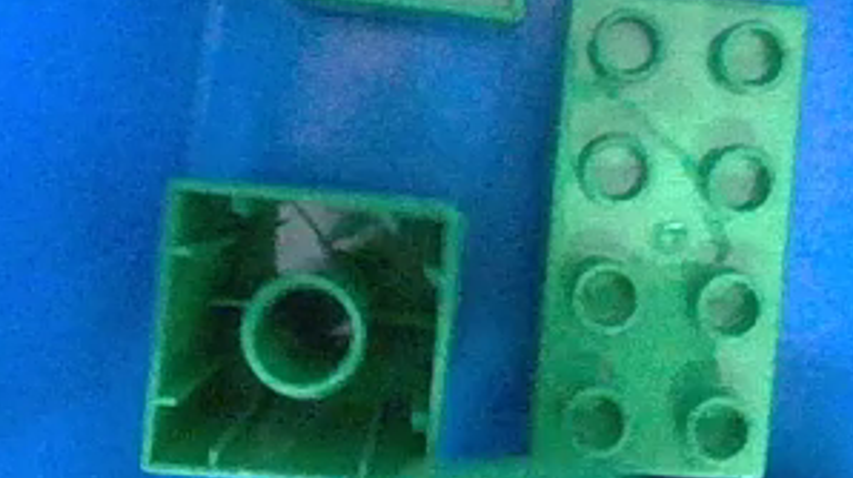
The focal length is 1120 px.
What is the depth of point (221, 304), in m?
0.141
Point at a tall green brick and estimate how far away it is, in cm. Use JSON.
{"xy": [682, 84], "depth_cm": 14.5}
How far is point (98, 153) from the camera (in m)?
0.123
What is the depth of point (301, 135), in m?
0.161
